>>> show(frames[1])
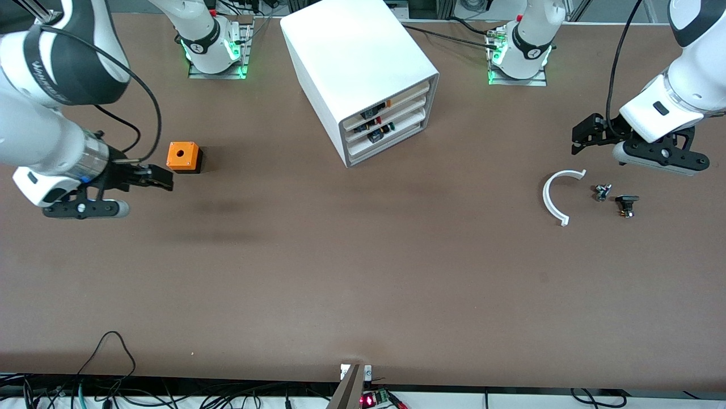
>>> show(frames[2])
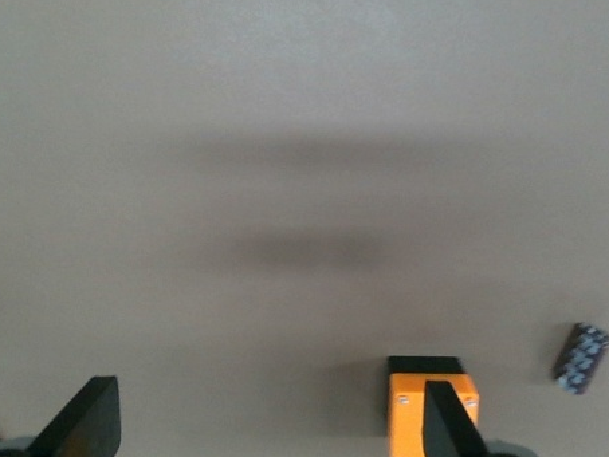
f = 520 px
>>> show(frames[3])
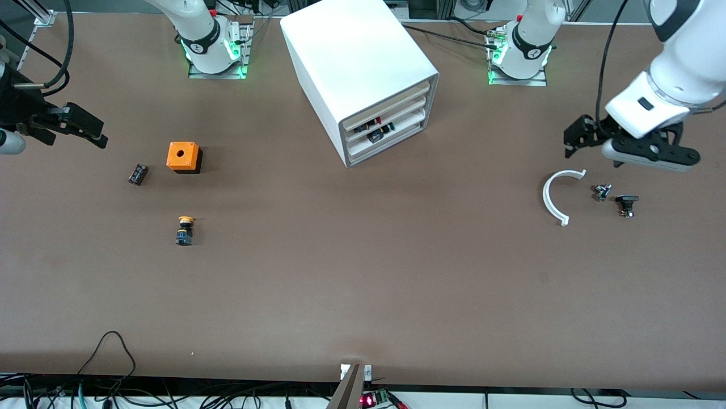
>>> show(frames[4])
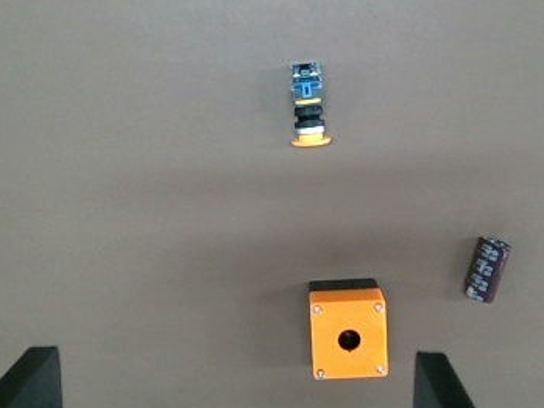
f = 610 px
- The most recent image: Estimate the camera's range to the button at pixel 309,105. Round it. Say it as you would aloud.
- fifty-six centimetres
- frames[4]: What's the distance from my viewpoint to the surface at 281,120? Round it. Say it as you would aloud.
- sixty-one centimetres
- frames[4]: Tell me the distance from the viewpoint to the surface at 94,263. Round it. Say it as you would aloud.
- sixty-five centimetres
